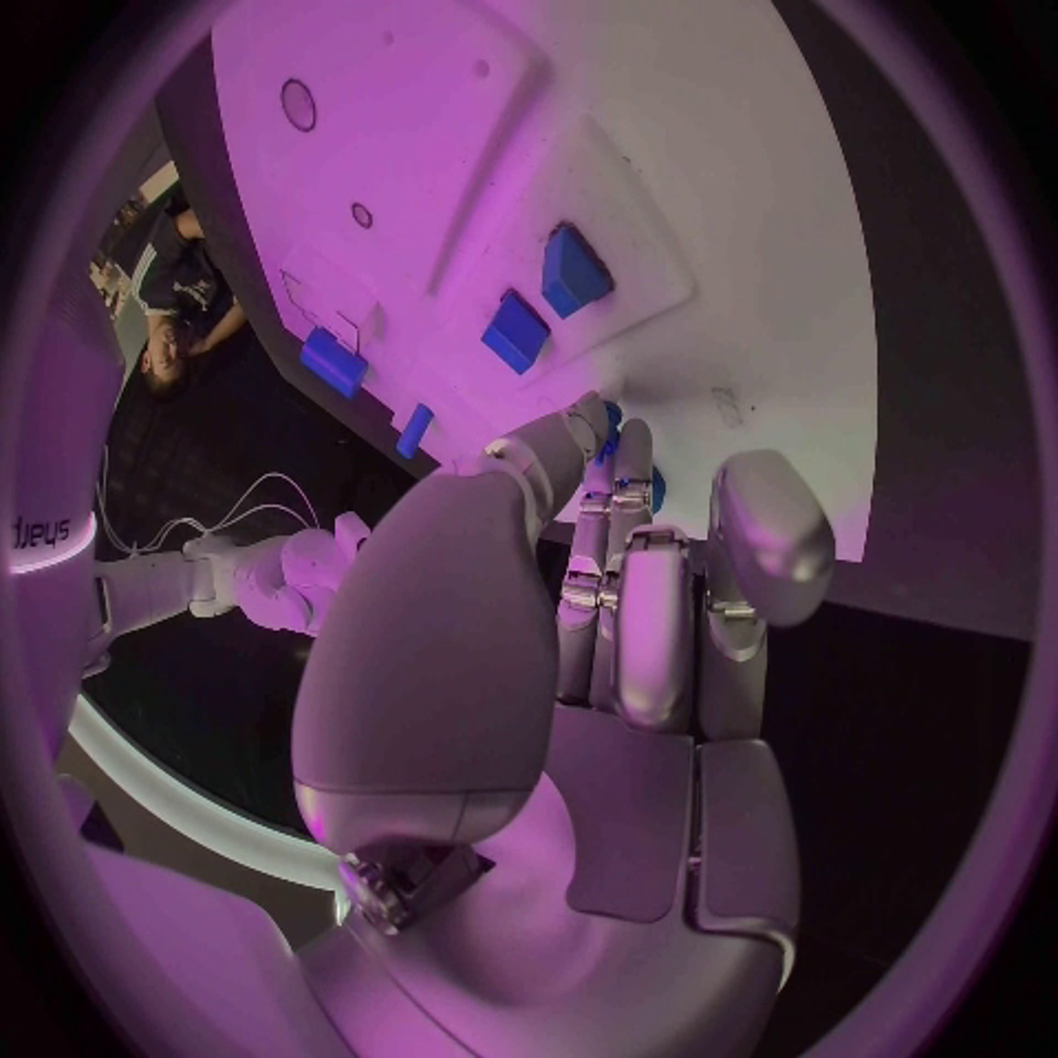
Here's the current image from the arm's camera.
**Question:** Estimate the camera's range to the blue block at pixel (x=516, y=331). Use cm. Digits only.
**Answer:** 10.1

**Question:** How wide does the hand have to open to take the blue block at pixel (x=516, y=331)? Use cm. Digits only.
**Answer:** 1.9

